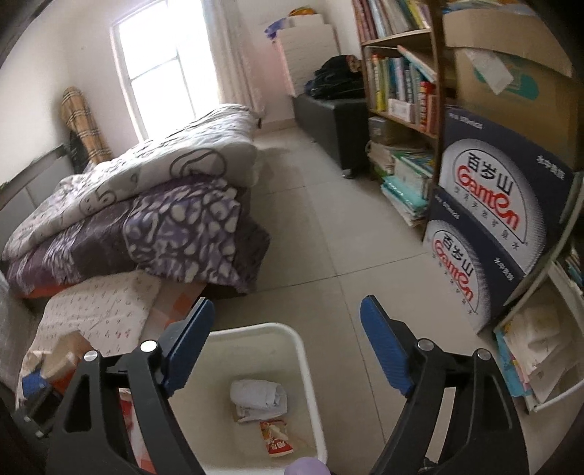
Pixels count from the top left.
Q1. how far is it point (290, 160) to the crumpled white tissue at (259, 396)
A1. 133.8 centimeters

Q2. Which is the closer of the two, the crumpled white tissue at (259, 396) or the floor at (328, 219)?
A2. The crumpled white tissue

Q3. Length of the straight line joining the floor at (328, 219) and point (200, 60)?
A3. 221.8 centimeters

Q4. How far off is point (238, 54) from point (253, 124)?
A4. 126.4 centimeters

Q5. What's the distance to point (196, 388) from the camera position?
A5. 32.0 centimeters

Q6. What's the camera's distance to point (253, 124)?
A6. 113.2 centimeters

